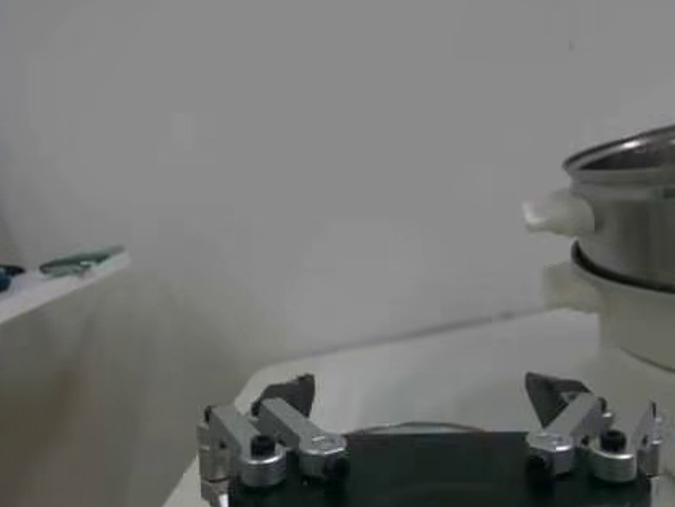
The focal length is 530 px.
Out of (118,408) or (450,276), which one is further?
(118,408)

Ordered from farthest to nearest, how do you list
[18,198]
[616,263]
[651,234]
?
[18,198]
[616,263]
[651,234]

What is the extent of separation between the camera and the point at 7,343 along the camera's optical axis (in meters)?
0.825

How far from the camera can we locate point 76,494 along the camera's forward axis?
86.6 cm

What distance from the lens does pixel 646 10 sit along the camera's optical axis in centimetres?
58.6

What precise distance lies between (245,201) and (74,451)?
0.484 meters

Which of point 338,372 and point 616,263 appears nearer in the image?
point 616,263

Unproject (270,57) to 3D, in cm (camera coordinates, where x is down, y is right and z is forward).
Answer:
(-24.3, -8.1, 67.1)

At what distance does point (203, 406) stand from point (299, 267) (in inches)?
10.26

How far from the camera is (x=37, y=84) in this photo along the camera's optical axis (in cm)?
72.8

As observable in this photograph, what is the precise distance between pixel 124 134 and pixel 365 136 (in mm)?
317

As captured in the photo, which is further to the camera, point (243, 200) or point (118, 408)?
point (118, 408)

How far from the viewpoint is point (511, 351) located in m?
0.588

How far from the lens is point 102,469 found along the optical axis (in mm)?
847

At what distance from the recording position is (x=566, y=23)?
0.604 m

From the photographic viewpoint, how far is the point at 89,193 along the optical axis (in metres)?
0.750

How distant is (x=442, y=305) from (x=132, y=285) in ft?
1.421

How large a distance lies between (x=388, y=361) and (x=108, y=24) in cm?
54.8

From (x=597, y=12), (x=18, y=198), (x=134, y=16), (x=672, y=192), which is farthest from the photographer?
(x=18, y=198)

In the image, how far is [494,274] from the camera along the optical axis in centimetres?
68.2

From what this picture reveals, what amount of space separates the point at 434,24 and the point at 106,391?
0.688 meters

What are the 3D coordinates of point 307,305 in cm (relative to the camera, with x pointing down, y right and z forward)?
(7.1, -3.9, 73.4)

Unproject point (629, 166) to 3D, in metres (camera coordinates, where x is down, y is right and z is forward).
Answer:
(-0.074, 0.249, 0.426)
